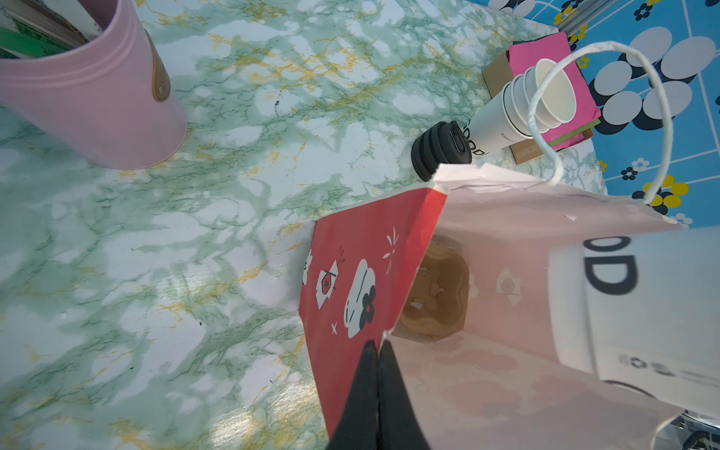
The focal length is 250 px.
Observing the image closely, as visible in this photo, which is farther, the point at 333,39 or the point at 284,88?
the point at 333,39

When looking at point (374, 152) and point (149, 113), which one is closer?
point (149, 113)

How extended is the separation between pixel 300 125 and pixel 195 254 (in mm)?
198

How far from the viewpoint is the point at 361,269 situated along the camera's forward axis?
13.2 centimetres

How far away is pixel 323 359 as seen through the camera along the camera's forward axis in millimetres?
144

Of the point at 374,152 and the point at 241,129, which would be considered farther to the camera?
the point at 374,152

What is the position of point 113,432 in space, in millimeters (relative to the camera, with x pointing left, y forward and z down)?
(238, 230, 190)

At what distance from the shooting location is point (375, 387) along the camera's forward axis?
0.070 meters

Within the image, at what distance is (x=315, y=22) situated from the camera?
1.294 ft

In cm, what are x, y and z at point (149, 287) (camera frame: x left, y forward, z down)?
(23.2, 25.8, 7.6)

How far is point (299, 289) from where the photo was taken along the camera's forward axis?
31.5 centimetres

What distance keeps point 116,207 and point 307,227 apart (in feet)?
0.637

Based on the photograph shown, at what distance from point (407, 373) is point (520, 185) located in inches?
5.88

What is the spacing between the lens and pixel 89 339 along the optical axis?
234 millimetres

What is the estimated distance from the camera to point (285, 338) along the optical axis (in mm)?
299

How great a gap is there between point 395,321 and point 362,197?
286 mm

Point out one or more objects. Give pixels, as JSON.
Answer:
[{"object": "brown cup carrier", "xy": [436, 292]}]

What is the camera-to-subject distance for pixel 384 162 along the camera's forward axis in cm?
39.8
